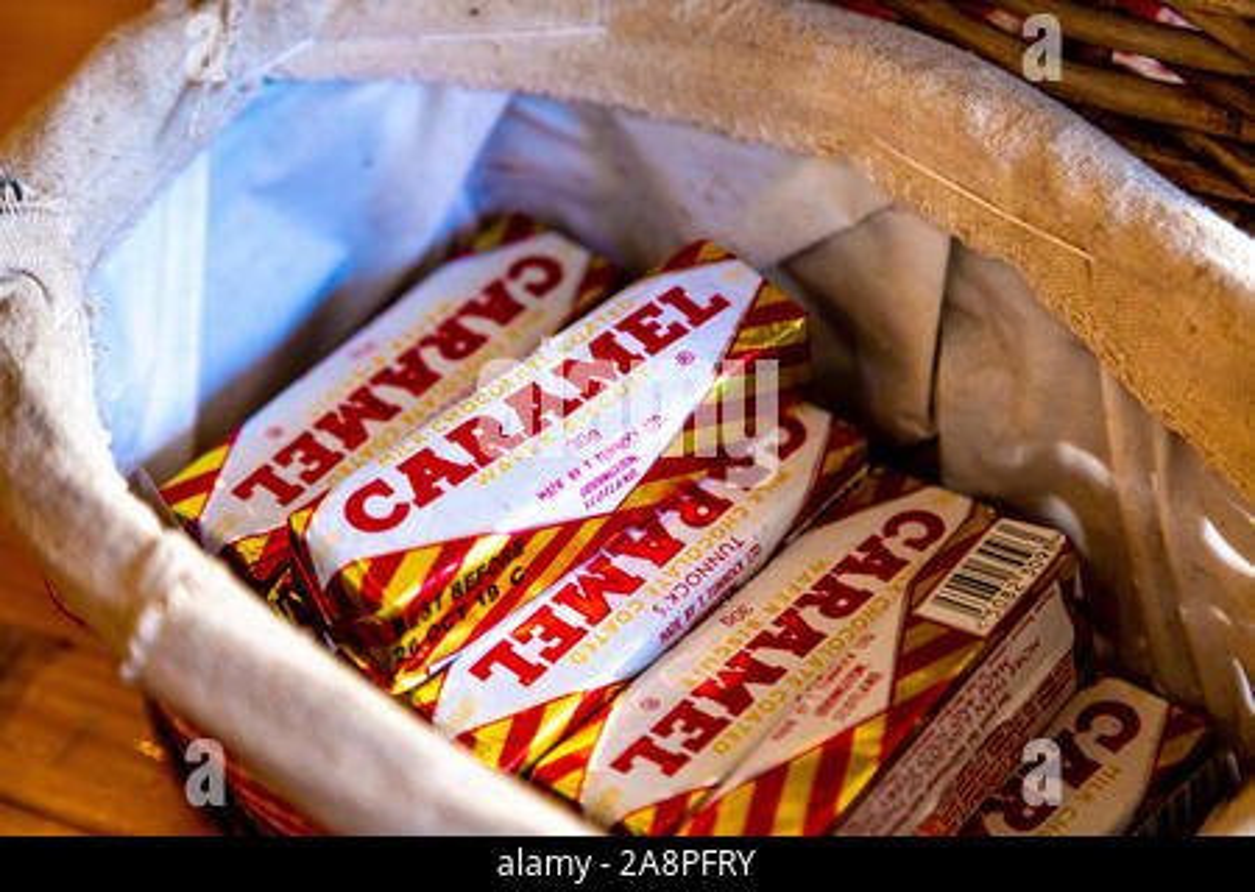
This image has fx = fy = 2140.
Operator: depth from camera for the spot at (1250, 642)
In centimetres, please.
Robot: 33.3 centimeters
Operator: Compute the depth of the red and yellow striped wrapper @ (835, 673) in camera coordinates. In centimetres, please.
Robot: 32.2 centimeters
Operator: Compute the depth of the spot at (310, 299) in camera coordinates. In centimetres, please.
Robot: 40.1 centimeters
Operator: If you measured straight from the spot at (779, 57) to the red and yellow striped wrapper @ (835, 673) with a ruler, what would you get? In centimetres, please.
Robot: 10.6 centimeters
